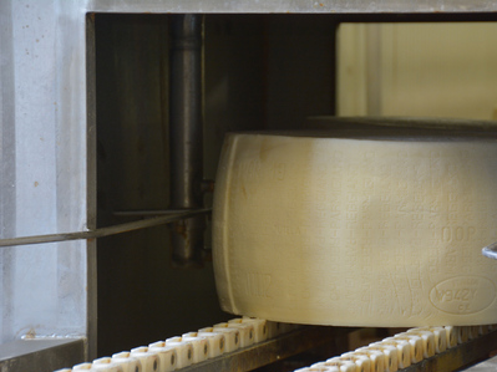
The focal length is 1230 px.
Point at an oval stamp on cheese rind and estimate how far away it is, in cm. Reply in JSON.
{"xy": [463, 295], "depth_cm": 152.3}
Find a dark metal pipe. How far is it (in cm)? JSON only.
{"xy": [187, 138], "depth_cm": 179.0}
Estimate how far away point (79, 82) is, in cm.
147.3
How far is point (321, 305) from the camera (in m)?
1.524
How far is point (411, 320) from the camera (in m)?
1.524
